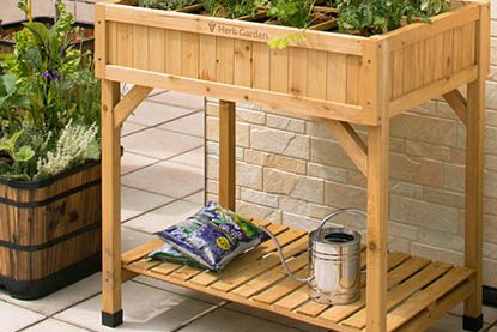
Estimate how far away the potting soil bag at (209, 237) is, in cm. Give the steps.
Endpoints: (150, 255), (269, 238)
Physical span ≈ 37.4 cm
Span in the image = √((269 - 150)² + (255 - 238)²) = 120 px
Focal length ≈ 1830 px
Distance from the camera = focal length · physical span / span in the image = 1830 · 37.4 / 120 = 570.4 cm
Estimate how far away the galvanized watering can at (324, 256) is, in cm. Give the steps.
Endpoints: (268, 235), (362, 236)
Physical span ≈ 26.7 cm
Span in the image = √((362 - 268)² + (236 - 235)²) = 94 px
Distance from the camera = focal length · physical span / span in the image = 1830 · 26.7 / 94 = 519.8 cm
